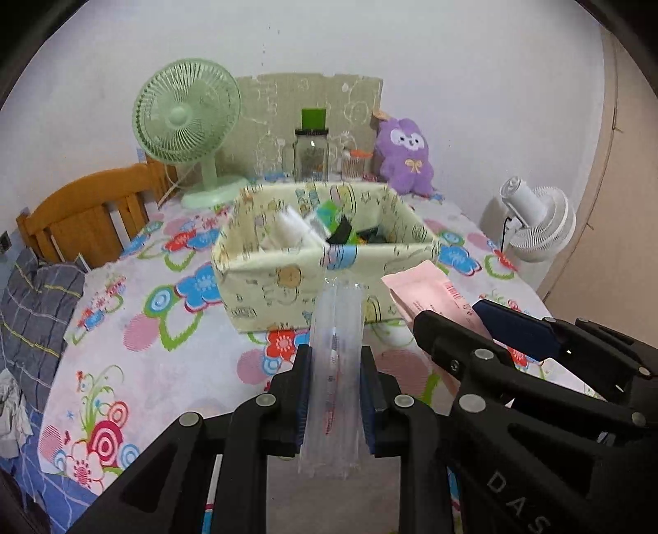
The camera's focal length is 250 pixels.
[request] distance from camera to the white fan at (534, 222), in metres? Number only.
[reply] 0.585
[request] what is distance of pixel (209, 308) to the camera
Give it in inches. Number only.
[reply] 10.7
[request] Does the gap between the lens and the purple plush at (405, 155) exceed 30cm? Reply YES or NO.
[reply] YES
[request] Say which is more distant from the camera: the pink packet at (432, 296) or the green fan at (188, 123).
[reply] green fan
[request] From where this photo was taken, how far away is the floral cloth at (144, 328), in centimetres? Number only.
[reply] 24.1
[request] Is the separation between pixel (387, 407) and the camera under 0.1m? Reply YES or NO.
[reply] YES
